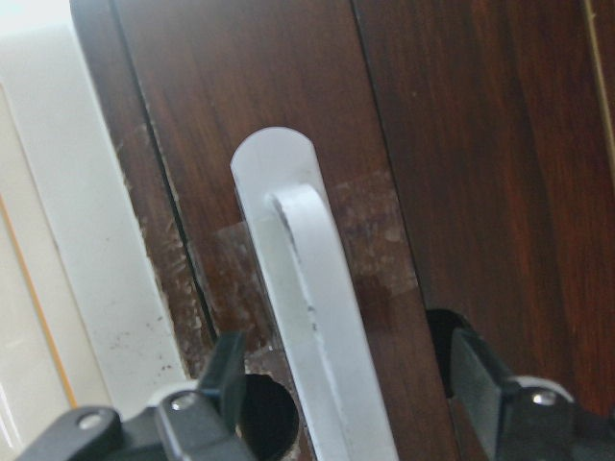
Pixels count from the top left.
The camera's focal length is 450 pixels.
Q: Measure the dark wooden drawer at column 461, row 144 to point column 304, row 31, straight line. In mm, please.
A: About 73 mm.
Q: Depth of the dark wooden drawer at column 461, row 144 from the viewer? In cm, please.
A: About 17.6 cm.
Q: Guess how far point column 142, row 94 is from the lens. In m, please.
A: About 0.149 m.
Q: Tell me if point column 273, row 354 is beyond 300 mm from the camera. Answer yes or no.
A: No.
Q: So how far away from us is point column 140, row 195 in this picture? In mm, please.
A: About 152 mm.
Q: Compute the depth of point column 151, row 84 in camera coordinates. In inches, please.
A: About 5.9 in.
